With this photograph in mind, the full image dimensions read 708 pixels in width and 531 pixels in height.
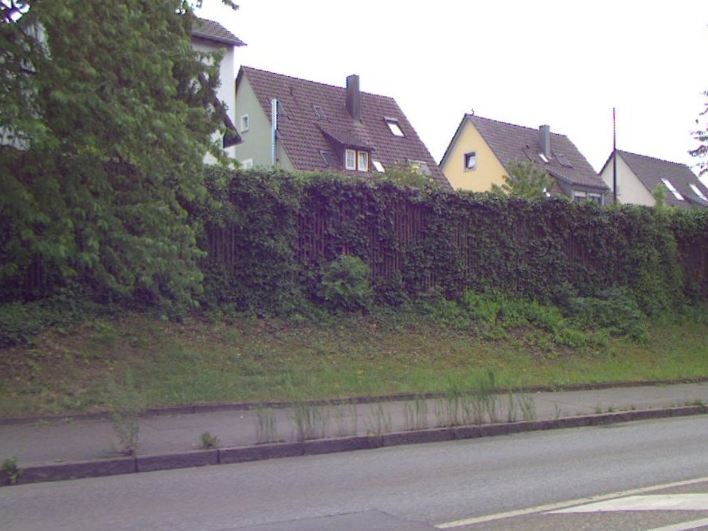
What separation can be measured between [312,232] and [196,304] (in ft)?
10.4

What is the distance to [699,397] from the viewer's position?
44.7 ft

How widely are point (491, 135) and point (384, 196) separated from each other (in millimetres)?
34881

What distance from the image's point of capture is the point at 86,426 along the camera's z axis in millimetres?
8954

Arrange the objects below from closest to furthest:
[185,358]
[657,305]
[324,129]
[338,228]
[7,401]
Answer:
[7,401] < [185,358] < [338,228] < [657,305] < [324,129]

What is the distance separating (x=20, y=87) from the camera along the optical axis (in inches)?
373

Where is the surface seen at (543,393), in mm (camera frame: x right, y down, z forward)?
(3159, 2076, 13366)

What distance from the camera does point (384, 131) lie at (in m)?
44.2

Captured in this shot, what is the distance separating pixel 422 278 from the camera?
18.7 m

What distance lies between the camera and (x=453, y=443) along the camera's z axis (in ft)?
30.0

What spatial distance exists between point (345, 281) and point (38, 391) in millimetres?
7466

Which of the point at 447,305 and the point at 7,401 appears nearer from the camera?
the point at 7,401

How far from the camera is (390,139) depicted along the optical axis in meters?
43.7

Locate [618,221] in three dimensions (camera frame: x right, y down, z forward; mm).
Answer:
(7503, -1190, 22931)

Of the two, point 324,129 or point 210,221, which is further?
point 324,129

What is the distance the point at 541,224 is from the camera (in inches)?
829

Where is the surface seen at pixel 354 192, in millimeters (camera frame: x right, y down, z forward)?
(-23, -1545, 17722)

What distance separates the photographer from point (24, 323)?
12117 millimetres

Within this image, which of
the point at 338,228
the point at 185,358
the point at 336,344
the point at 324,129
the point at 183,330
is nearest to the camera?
the point at 185,358

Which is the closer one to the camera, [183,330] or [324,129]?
[183,330]

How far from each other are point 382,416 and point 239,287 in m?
6.44

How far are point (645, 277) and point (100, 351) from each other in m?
16.5

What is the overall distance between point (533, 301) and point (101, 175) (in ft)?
40.2
